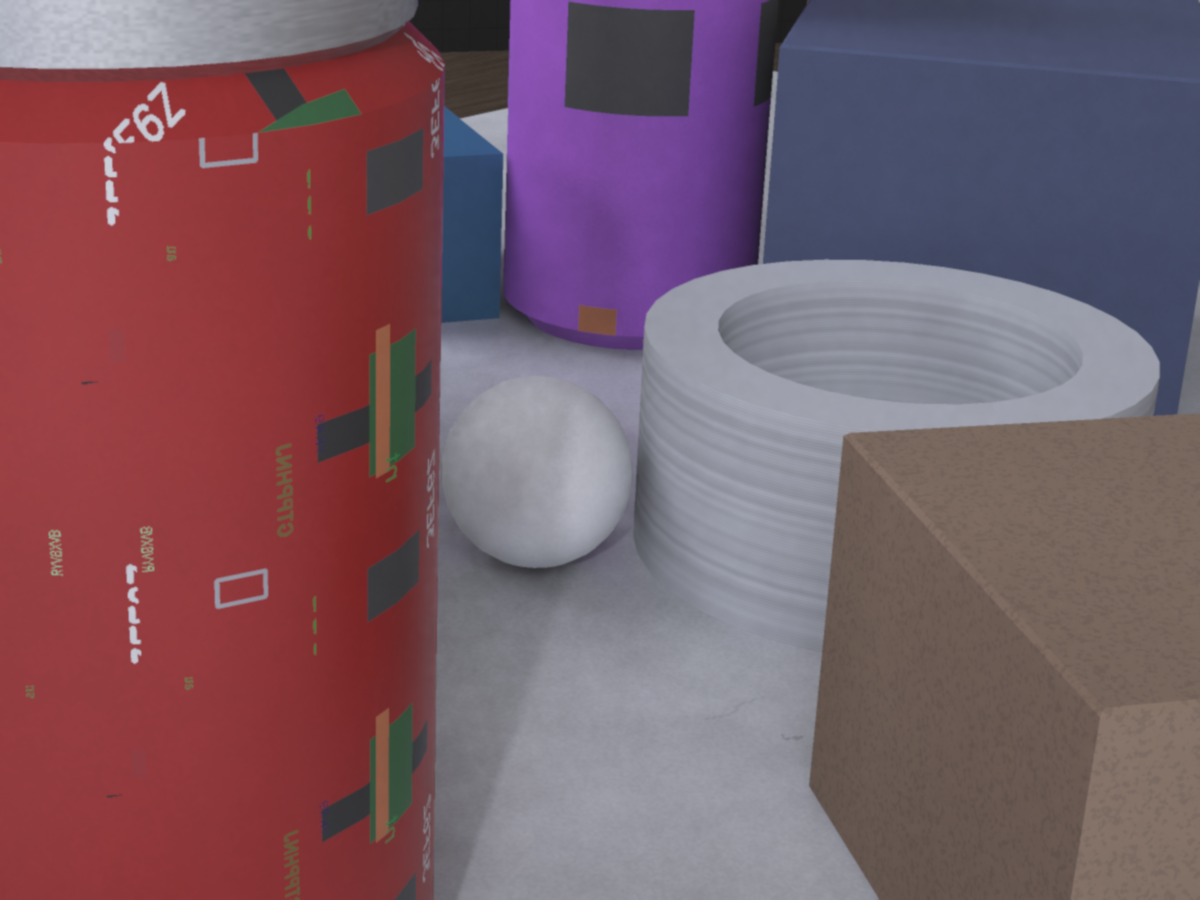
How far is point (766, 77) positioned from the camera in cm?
53.4

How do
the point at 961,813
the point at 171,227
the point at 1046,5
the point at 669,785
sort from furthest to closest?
the point at 1046,5, the point at 669,785, the point at 961,813, the point at 171,227

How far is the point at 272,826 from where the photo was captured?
248 mm

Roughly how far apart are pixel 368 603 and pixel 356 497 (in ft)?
0.05

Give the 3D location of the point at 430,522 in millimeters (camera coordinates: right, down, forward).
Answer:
(-22, 9, 263)

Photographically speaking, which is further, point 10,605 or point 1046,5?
point 1046,5

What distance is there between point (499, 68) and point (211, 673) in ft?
12.47

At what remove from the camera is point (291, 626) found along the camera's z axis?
0.786ft

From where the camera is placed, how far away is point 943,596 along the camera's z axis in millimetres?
286

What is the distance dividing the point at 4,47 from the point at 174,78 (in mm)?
17

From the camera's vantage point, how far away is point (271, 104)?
0.22m

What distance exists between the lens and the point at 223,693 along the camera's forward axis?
0.779ft

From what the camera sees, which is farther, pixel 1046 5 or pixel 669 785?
pixel 1046 5

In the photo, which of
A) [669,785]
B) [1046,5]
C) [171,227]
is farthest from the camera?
[1046,5]

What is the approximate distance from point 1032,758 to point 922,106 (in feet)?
0.79

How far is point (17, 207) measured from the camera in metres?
0.21

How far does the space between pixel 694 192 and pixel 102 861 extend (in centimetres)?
32.1

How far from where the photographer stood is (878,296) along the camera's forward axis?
0.46 metres

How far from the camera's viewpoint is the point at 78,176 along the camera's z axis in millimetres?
209

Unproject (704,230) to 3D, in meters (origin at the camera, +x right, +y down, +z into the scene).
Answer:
(0.028, -0.058, 0.533)

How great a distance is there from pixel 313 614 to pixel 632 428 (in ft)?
0.85

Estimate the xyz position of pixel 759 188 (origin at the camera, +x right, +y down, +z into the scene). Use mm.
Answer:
(43, -71, 547)
